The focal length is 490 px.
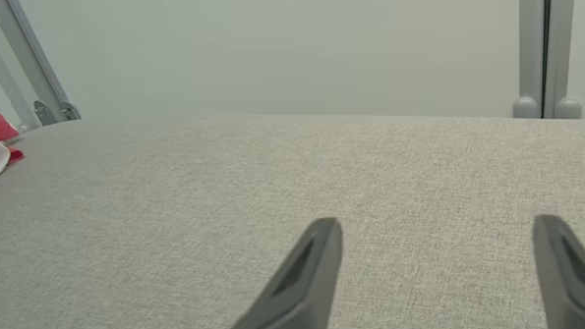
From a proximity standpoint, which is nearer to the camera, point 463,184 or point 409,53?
point 463,184

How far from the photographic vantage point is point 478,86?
29.83 inches

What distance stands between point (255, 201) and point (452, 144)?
0.161m

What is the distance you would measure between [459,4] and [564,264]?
71.1cm

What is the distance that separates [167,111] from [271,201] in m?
0.770

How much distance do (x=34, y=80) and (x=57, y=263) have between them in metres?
0.870

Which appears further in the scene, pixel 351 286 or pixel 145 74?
pixel 145 74

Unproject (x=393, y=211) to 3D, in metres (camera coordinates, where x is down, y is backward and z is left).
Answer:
(0.031, -0.309, -0.065)

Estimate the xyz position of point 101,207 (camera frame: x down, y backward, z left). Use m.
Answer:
(0.034, -0.412, 0.139)

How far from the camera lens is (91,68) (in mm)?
1111

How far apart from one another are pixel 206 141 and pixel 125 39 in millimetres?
625

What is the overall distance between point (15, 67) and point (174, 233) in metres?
0.868

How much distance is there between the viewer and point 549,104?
0.712 metres

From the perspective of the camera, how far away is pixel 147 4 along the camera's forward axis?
96.9cm

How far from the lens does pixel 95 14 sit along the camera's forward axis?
1031mm

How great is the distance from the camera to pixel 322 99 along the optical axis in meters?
0.904

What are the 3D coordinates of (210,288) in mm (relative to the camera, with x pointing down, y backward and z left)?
(71, -292, 45)

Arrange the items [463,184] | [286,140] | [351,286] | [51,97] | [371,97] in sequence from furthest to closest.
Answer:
[51,97] > [371,97] > [286,140] > [463,184] > [351,286]

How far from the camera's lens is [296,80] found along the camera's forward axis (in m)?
0.910

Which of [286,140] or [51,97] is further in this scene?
[51,97]

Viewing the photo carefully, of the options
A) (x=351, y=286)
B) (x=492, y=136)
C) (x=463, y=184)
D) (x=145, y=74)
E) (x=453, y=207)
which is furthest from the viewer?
(x=145, y=74)

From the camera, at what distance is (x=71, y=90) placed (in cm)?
117.1

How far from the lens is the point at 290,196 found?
358 mm
